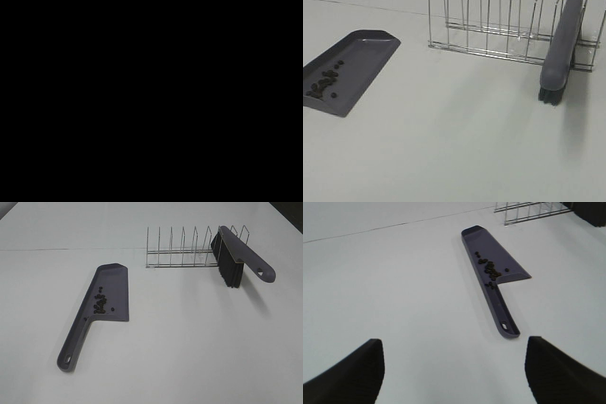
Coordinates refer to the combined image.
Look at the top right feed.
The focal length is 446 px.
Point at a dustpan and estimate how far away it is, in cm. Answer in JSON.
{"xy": [357, 65], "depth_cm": 63.8}
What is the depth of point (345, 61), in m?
0.64
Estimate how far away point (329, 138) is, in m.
0.51
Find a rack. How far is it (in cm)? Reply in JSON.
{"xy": [504, 28], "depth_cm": 73.2}
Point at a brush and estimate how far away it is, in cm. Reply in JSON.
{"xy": [562, 46], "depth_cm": 52.8}
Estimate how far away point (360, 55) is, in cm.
65.6
